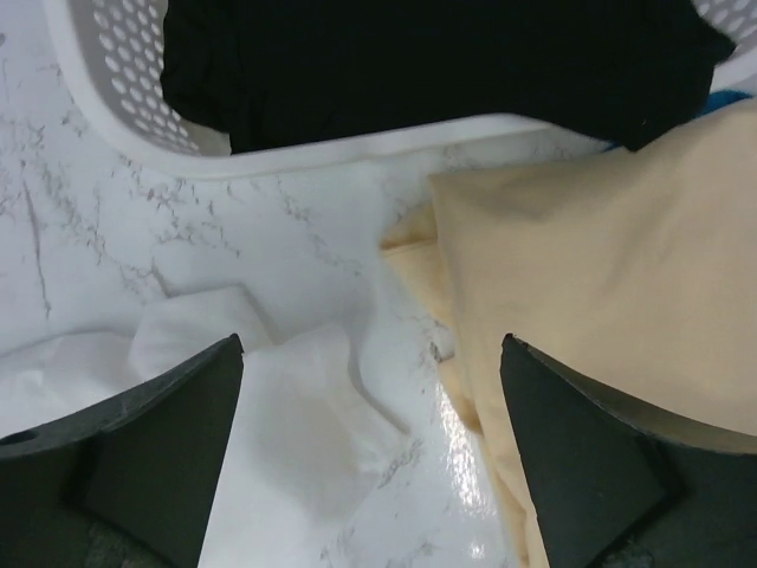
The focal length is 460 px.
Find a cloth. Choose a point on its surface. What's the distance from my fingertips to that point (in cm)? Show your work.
Where the fingertips would meet: at (370, 349), depth ≈ 14.9 cm
Cloth: at (275, 73), depth ≈ 24.5 cm
Forward = object depth - fingertip depth = 24.5 - 14.9 = 9.6 cm
Right of the fingertips ≈ -5.2 cm
Down from the fingertips ≈ -13.3 cm
Total distance = √(forward² + right² + down²) = √(9.6² + (-5.2)² + (-13.3)²) = 17.2 cm
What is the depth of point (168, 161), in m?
0.205
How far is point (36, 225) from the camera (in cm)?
29.4
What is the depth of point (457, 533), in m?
0.283
